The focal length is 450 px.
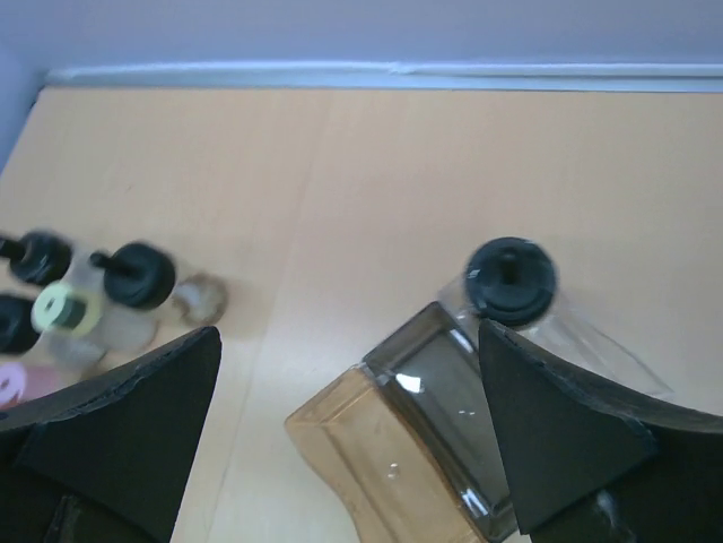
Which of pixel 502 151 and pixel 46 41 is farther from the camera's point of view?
pixel 46 41

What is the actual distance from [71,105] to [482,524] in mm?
754

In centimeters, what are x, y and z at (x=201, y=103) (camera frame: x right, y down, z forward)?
(-21.2, -22.3, 58.0)

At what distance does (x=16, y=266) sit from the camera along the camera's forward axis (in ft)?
1.377

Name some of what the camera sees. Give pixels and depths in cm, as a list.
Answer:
- black-capped bottle (512, 279): 29.3 cm

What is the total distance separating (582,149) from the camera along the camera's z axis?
425mm

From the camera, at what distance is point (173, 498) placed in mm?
112

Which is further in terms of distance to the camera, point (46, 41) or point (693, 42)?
point (46, 41)

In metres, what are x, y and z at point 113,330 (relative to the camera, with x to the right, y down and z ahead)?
(-0.250, 0.056, 0.443)

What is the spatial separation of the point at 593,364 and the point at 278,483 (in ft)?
0.970

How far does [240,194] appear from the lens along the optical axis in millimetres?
518

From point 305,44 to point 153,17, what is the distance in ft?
0.650

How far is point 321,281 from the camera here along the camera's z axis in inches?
18.01

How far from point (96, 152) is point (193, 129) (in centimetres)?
15.5

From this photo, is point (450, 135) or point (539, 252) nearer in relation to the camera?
point (539, 252)

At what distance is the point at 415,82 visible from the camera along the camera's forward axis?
0.507m

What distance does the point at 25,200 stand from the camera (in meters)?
0.619

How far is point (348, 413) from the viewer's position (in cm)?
40.3
